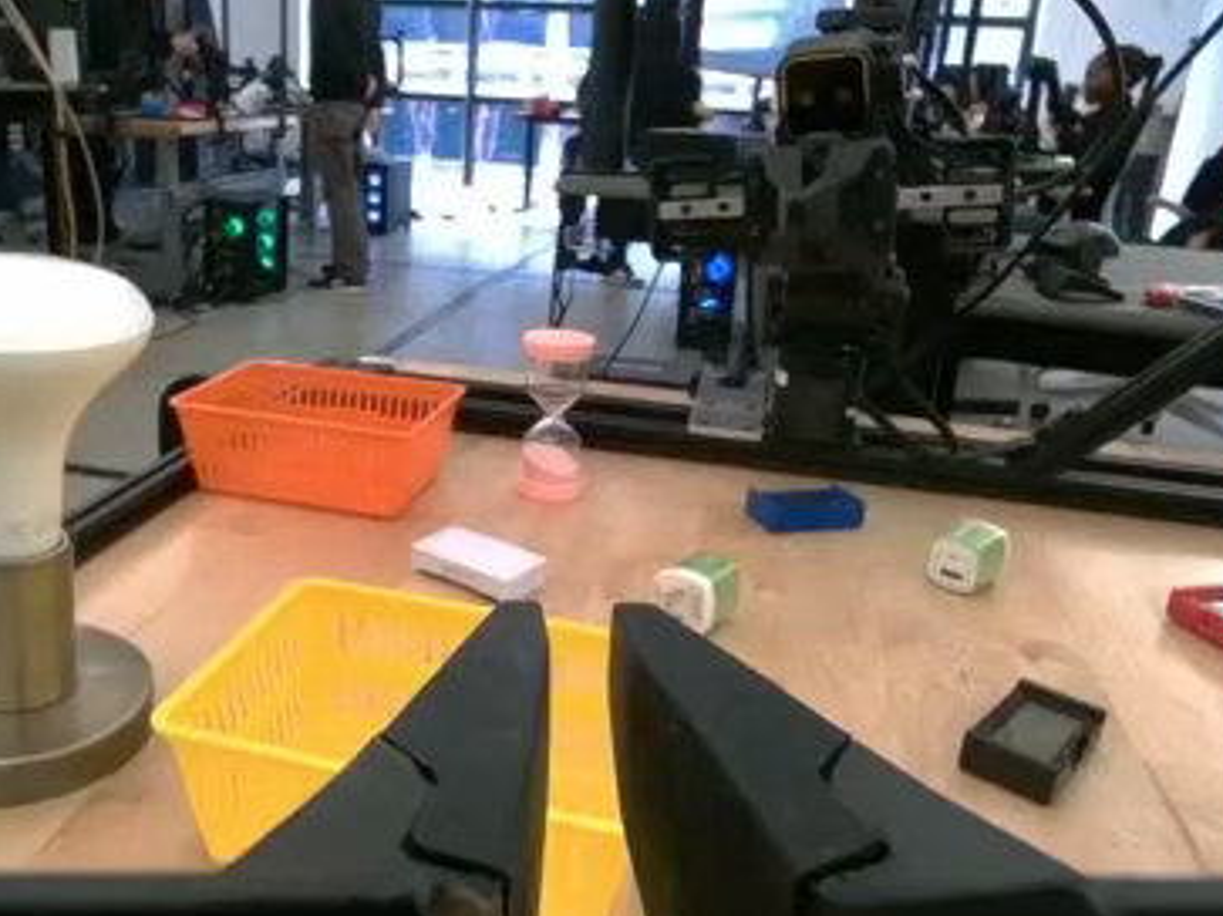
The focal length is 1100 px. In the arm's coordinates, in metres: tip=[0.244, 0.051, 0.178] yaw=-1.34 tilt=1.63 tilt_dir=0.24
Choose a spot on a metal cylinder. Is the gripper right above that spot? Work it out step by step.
Metal cylinder: at (11, 591)
Spot straight below the gripper: below the image
Gap right in the image ≈ -0.169 m
Gap up in the image ≈ 0.249 m
Image right, in the arm's axes = (cos(yaw), sin(yaw)) = (cos(-1.34), sin(-1.34)) = (0.229, -0.973)
Image up, in the arm's axes = (-sin(yaw), cos(yaw)) = (0.973, 0.229)
Move = gap right × image right + gap up × image up = -0.169 × (0.229, -0.973) + 0.249 × (0.973, 0.229) = (0.204, 0.221) m
Target = tip + move = (0.244, 0.051) + (0.204, 0.221) = (0.448, 0.272) m
Length of the move = √(0.204² + 0.221²) = 0.301 m
Lined up (within 0.02 m)? 0.301 ≥ 0.02, so no
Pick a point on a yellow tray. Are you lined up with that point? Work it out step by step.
Yellow tray: at (288, 702)
Spot straight below the gripper: below the image
Gap right in the image ≈ -0.076 m
Gap up in the image ≈ 0.263 m
Image right, in the arm's axes = (cos(yaw), sin(yaw)) = (cos(-1.34), sin(-1.34)) = (0.229, -0.973)
Image up, in the arm's axes = (-sin(yaw), cos(yaw)) = (0.973, 0.229)
Move = gap right × image right + gap up × image up = -0.076 × (0.229, -0.973) + 0.263 × (0.973, 0.229) = (0.238, 0.134) m
Target = tip + move = (0.244, 0.051) + (0.238, 0.134) = (0.482, 0.185) m
Length of the move = √(0.238² + 0.134²) = 0.273 m
Lined up (within 0.02 m)? 0.273 ≥ 0.02, so no
